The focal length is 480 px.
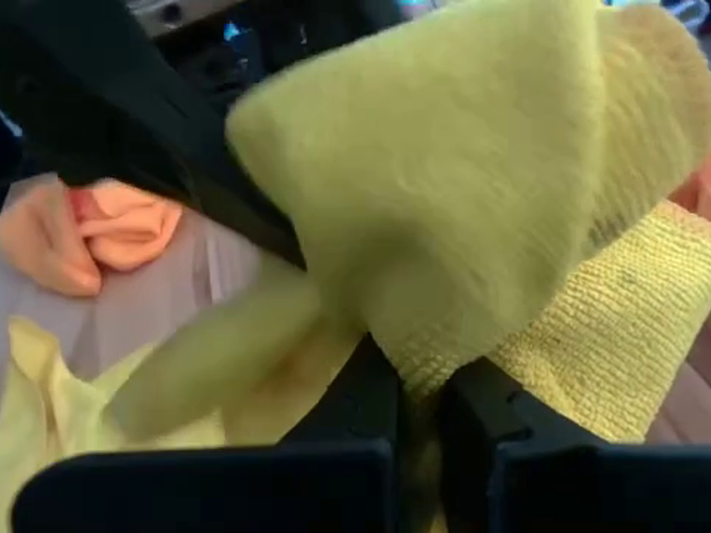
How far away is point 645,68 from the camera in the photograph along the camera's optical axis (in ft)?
0.25

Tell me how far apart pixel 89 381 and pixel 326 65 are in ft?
1.21

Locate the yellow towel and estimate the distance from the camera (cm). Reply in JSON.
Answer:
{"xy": [411, 356], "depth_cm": 8.9}

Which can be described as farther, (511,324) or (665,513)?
(511,324)

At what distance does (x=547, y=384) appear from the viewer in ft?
0.31

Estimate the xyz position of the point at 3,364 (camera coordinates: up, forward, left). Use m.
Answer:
(-0.081, 0.405, 0.290)

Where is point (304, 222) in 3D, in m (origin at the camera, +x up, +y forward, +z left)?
(0.008, 0.094, 0.010)

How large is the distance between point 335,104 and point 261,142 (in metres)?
0.02

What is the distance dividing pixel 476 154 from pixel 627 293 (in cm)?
4.5

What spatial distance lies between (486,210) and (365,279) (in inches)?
1.04

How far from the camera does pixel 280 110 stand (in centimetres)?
9.4

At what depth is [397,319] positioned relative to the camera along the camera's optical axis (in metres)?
0.09

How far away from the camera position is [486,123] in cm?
8.3

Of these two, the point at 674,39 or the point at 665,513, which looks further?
the point at 674,39

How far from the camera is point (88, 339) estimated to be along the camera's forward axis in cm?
40.6

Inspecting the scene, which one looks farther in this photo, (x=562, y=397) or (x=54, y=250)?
(x=54, y=250)

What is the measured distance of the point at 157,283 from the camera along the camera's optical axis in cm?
43.7

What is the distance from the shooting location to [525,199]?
0.08 metres
